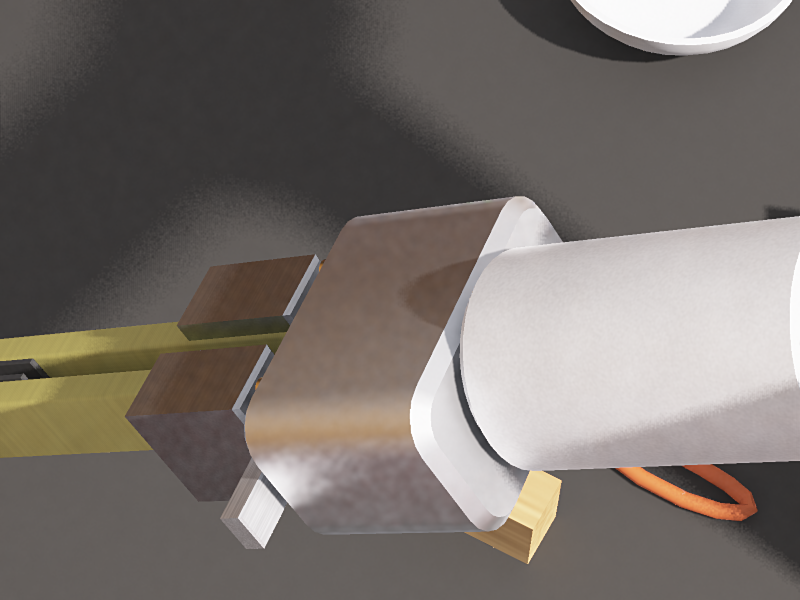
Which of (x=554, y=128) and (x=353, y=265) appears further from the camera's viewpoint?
(x=554, y=128)

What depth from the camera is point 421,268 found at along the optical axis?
47.5 cm

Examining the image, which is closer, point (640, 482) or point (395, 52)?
point (640, 482)

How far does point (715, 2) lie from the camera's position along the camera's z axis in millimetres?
893

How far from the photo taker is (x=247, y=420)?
0.472m

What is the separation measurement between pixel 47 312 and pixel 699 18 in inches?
10.81

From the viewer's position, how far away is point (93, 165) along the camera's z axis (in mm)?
852

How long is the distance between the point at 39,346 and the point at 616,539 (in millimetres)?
283

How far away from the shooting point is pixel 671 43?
848 mm

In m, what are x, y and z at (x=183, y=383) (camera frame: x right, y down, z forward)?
(-0.047, 0.018, 0.500)

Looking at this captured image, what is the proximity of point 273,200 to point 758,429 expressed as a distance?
445mm

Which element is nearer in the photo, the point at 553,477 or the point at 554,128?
the point at 553,477

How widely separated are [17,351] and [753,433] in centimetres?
20.9

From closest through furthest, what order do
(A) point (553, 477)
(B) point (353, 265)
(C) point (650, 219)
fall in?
(B) point (353, 265)
(A) point (553, 477)
(C) point (650, 219)

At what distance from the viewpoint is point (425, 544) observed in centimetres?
77.4

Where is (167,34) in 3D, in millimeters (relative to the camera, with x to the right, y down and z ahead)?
(-89, -102, 885)

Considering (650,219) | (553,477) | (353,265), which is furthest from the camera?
(650,219)

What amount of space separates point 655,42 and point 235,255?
0.568ft

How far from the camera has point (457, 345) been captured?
17.92 inches

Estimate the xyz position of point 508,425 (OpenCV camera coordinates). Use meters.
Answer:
(0.021, 0.024, 0.449)

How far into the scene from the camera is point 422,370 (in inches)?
17.74

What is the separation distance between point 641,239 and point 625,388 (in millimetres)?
31

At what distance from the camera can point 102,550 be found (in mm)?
771
